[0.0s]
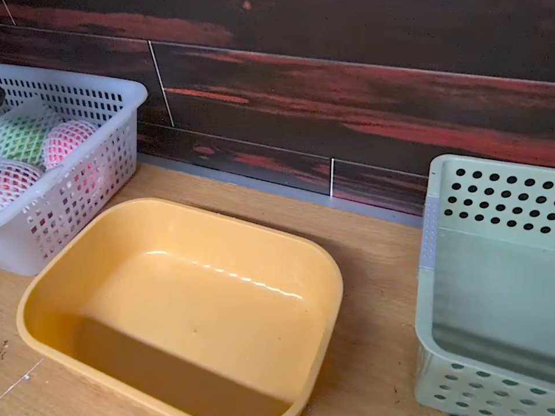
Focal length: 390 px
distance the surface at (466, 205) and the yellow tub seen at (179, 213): 28.8 cm.
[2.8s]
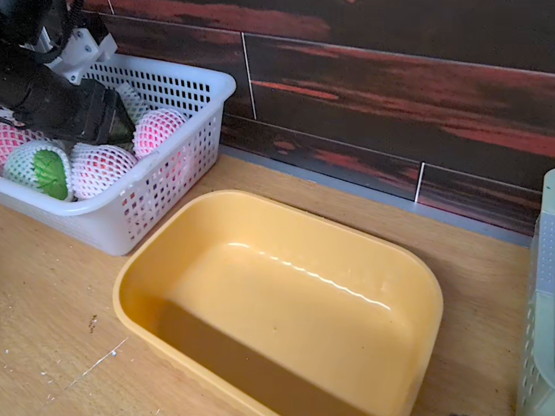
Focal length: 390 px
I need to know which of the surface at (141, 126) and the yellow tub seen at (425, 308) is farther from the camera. The surface at (141, 126).
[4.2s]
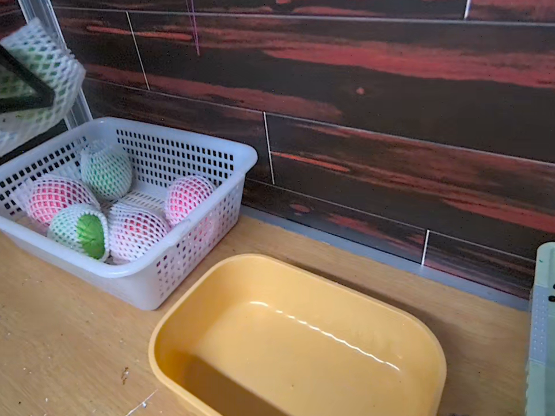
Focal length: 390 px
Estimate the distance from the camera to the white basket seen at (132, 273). 36.9 cm.
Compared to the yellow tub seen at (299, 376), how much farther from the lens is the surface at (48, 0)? 28.0 cm.
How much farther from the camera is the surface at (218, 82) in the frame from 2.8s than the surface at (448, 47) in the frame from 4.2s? 12.4 cm.
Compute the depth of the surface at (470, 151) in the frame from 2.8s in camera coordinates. 40.5 cm.
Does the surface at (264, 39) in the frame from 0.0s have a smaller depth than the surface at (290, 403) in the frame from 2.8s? No.
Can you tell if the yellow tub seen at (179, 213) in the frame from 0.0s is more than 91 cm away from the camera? No.
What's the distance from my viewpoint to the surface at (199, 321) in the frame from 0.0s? 34.9 cm.
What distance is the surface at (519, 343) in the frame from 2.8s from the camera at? 32.4 cm.
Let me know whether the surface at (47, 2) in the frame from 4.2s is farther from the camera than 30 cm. Yes.
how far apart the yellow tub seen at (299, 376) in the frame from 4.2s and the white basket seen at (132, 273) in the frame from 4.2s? 18.9 cm.
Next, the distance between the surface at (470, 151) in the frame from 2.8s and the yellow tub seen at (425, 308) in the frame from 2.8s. 18.3 cm.
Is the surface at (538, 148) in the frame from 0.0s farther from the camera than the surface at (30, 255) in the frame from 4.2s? No.
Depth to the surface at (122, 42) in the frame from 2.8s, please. 58.2 cm.
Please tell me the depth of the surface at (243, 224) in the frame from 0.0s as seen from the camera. 34.7 cm.
